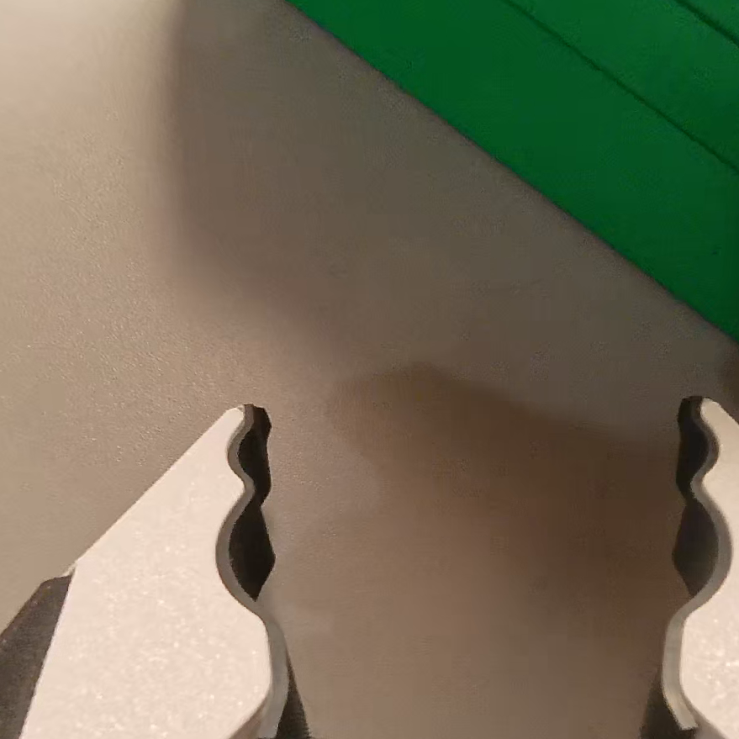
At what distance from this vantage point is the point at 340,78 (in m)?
0.25

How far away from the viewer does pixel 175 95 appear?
0.23m

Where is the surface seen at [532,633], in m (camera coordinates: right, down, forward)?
(0.041, 0.065, 0.153)

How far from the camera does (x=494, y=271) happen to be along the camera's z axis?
214mm

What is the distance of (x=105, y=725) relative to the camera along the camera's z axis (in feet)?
0.23

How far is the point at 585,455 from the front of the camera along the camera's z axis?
18.2 centimetres

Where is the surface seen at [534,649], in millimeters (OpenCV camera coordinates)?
(41, 68, 151)

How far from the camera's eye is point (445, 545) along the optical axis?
163mm

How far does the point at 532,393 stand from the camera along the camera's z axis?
191 mm

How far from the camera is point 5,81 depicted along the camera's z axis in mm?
225

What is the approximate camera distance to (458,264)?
0.698 ft
